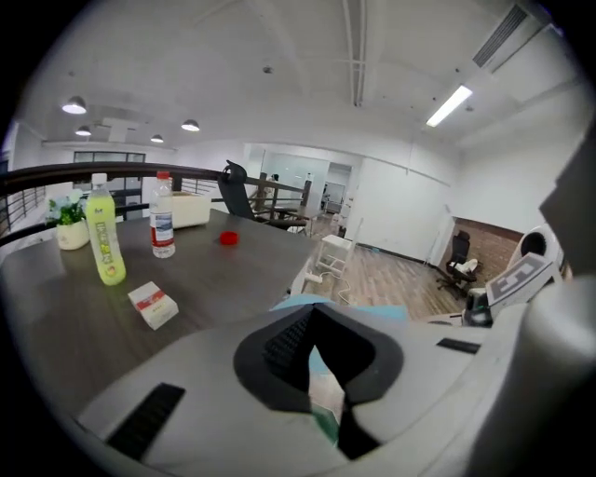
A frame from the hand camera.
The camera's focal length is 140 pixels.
- which farther the spot at pixel column 291, row 104 vs the spot at pixel column 240, row 194: spot at pixel column 291, row 104
- the spot at pixel column 315, row 187 range from camera (m): 4.58
- camera-to-spot at pixel column 229, row 145 distance (m): 3.15
- distance from camera to the spot at pixel column 388, row 337 (m): 0.05
- Distance (the spot at pixel column 419, row 253, the spot at pixel column 372, row 172) (m): 2.28
- the spot at pixel column 291, row 104 → the spot at pixel column 315, row 187 length (m): 2.54
- estimated depth of the spot at pixel column 372, row 172 (m): 2.86
